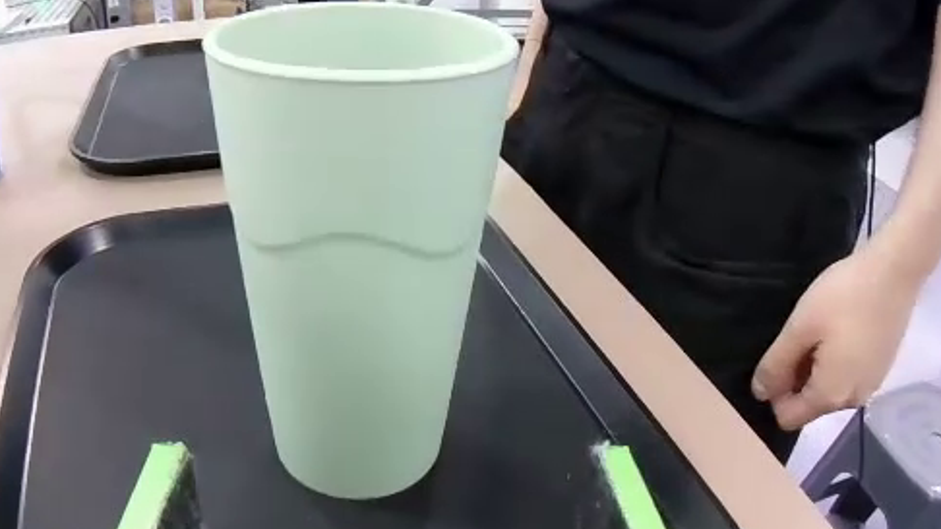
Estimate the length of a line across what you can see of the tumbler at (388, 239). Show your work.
True span: about 16.9 cm
Edges: (352, 2), (425, 472)
Apparent span = sqrt((425 - 352)^2 + (472 - 2)^2) = 476 px
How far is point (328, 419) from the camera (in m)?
0.225
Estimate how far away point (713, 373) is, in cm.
46.4
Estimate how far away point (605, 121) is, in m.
0.464
